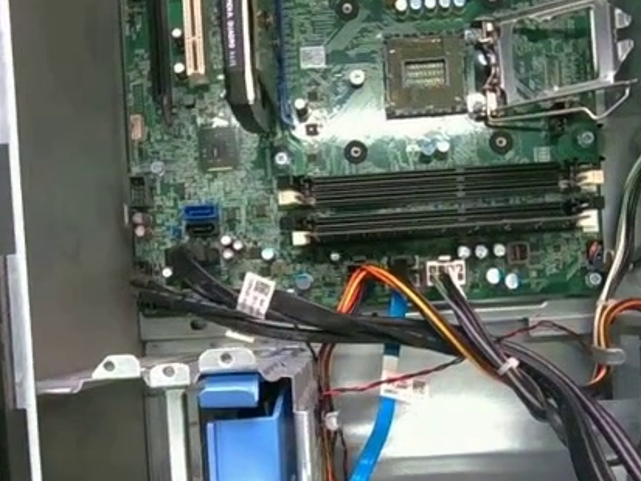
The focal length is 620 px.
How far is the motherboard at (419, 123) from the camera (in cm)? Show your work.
Physical size ≈ 24.2 cm
Endpoints: (128, 123), (596, 123)
Size in the image = 596 − 128 = 468 px
Depth = focal length × physical size / size in the image = 620 × 24.2 / 468 = 32.1 cm
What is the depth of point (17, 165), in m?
0.18
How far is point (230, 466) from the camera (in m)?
0.18
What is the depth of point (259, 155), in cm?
32.2
